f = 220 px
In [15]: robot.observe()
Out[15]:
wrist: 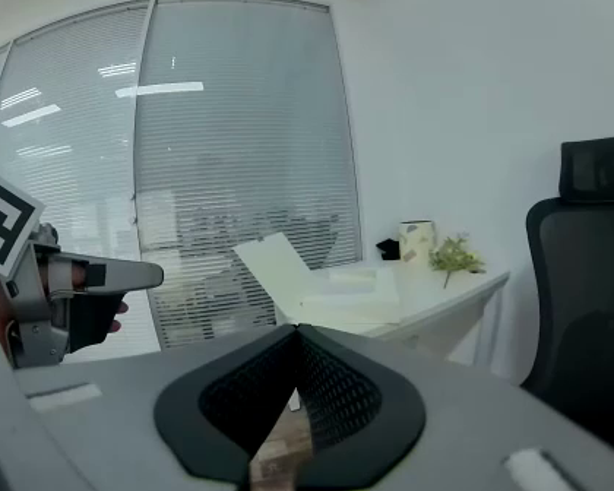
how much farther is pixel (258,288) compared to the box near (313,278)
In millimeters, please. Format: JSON {"answer_mm": 160}
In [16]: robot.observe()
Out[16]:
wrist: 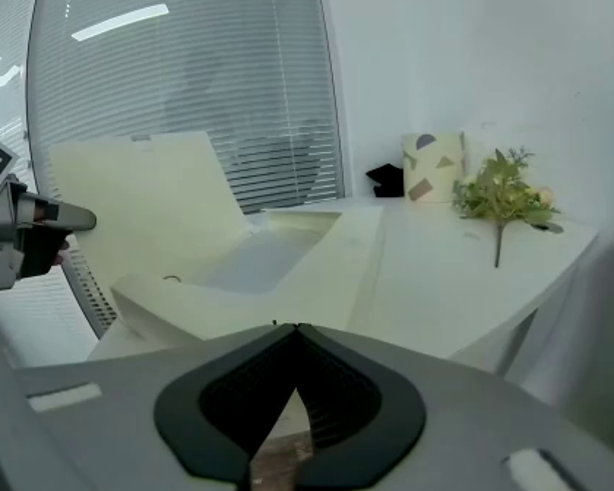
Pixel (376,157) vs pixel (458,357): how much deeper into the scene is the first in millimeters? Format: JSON {"answer_mm": 531}
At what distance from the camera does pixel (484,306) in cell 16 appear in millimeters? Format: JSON {"answer_mm": 188}
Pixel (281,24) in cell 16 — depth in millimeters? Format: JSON {"answer_mm": 495}
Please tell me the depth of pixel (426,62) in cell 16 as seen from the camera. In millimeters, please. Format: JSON {"answer_mm": 519}
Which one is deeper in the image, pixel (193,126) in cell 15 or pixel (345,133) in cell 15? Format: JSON {"answer": "pixel (345,133) in cell 15"}
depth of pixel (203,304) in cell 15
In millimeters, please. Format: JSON {"answer_mm": 969}
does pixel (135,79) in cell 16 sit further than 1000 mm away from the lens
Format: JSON {"answer": false}
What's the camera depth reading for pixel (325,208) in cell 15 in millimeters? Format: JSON {"answer_mm": 1100}
